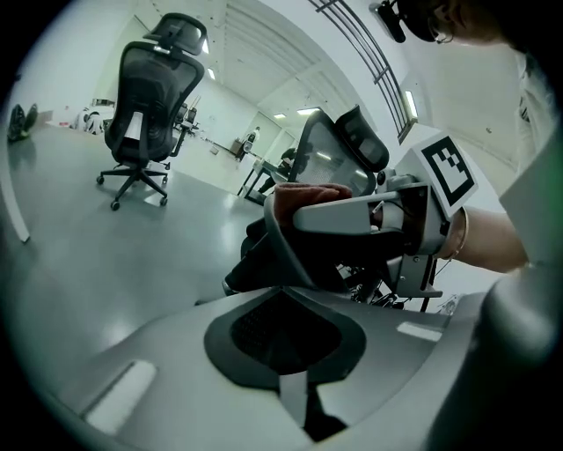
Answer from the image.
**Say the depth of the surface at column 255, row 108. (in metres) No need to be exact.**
Roughly 4.8 m.

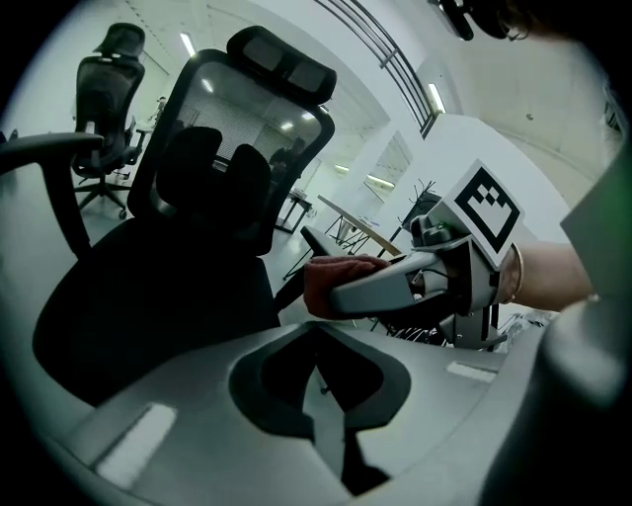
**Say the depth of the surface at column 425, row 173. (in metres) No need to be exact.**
Roughly 2.1 m.

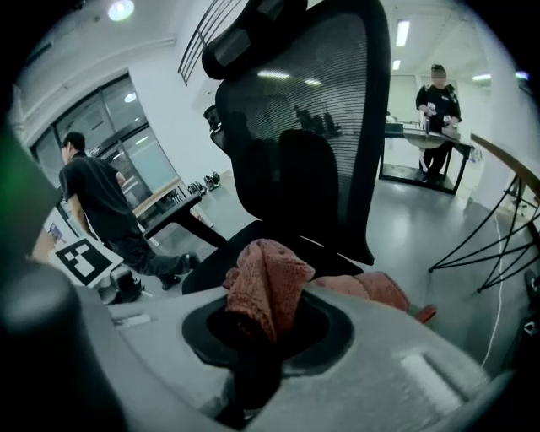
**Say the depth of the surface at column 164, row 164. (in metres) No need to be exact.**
Roughly 2.8 m.

